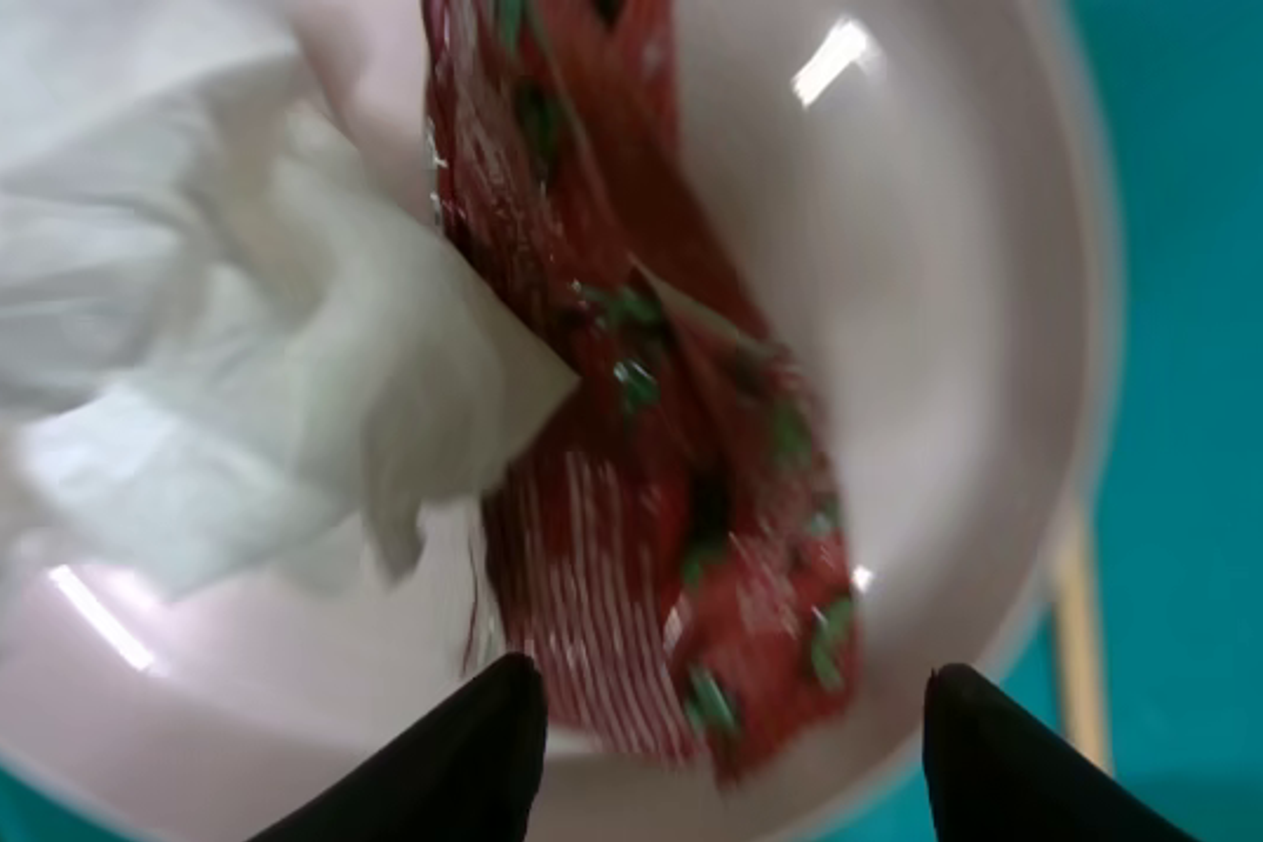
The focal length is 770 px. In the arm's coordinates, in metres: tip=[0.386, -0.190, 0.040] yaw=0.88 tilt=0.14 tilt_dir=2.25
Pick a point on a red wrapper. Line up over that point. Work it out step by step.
Red wrapper: pixel (671, 579)
Where the gripper would land: (729, 584)
Offset right in the picture: about -0.010 m
Offset up in the picture: about 0.001 m
Picture right, in the arm's axes = (cos(yaw), sin(yaw)) = (cos(0.88), sin(0.88)) = (0.637, 0.771)
Picture up, in the arm's axes = (-sin(yaw), cos(yaw)) = (-0.771, 0.637)
Move = offset right * picture right + offset up * picture up = -0.010 * (0.637, 0.771) + 0.001 * (-0.771, 0.637) = (-0.007, -0.007) m
Goal = tip + move = (0.386, -0.190) + (-0.007, -0.007) = (0.379, -0.197) m
Length of the move = sqrt((-0.007)^2 + (-0.007)^2) = 0.010 m
Already lined up (within 0.02 m)? 0.010 < 0.02, so yes
